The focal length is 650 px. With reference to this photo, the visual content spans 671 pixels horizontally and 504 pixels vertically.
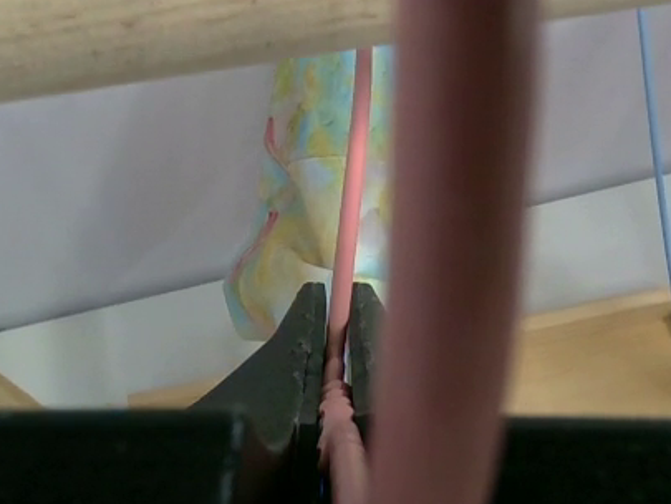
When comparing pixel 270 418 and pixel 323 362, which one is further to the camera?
pixel 323 362

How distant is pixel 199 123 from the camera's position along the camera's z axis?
52.8cm

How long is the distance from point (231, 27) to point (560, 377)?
0.617 m

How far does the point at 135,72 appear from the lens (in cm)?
10.1

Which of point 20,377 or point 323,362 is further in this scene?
point 20,377

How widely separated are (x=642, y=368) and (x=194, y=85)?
1.652 ft

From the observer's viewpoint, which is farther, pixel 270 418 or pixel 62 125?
pixel 62 125

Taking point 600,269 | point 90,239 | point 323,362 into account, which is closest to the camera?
point 323,362

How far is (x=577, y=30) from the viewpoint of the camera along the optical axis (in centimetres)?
54.7

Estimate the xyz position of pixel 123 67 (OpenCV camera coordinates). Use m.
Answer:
(-0.033, -0.029, 0.100)

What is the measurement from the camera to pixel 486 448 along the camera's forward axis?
0.116 feet

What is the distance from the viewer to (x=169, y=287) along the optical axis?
2.362 feet

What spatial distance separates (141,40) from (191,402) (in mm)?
546

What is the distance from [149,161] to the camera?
549 mm

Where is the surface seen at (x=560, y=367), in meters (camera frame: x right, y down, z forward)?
(0.224, 0.114, 0.650)

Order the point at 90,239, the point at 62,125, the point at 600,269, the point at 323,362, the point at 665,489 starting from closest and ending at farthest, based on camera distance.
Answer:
the point at 665,489 < the point at 323,362 < the point at 62,125 < the point at 90,239 < the point at 600,269

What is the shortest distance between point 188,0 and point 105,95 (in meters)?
0.422

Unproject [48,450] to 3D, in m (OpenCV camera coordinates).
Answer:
(-0.015, 0.010, 0.035)

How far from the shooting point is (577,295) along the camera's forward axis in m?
0.704

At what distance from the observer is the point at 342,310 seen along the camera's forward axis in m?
0.124

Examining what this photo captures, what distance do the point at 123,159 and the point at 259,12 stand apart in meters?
0.475

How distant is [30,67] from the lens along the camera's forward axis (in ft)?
0.316

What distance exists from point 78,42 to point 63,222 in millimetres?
534
